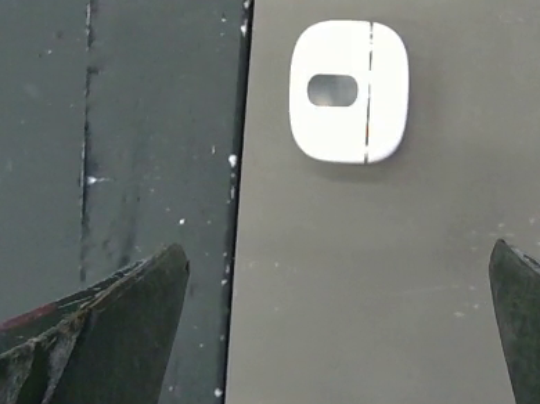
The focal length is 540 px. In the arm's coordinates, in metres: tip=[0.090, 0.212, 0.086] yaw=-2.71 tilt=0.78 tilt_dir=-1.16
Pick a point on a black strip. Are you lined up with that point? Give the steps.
Black strip: at (96, 57)
Where the gripper would land if it went straight down: (336, 215)
Gap right in the image ≈ -0.097 m
Gap up in the image ≈ 0.064 m
Image right, in the arm's axes = (cos(yaw), sin(yaw)) = (cos(-2.71), sin(-2.71)) = (-0.908, -0.418)
Image up, in the arm's axes = (-sin(yaw), cos(yaw)) = (0.418, -0.908)
Move = gap right × image right + gap up × image up = -0.097 × (-0.908, -0.418) + 0.064 × (0.418, -0.908) = (0.115, -0.018) m
New position = tip + move = (0.090, 0.212) + (0.115, -0.018) = (0.205, 0.194) m
Length of the move = √(0.115² + (-0.018)²) = 0.116 m
Lined up (within 0.02 m)? 0.116 ≥ 0.02, so no
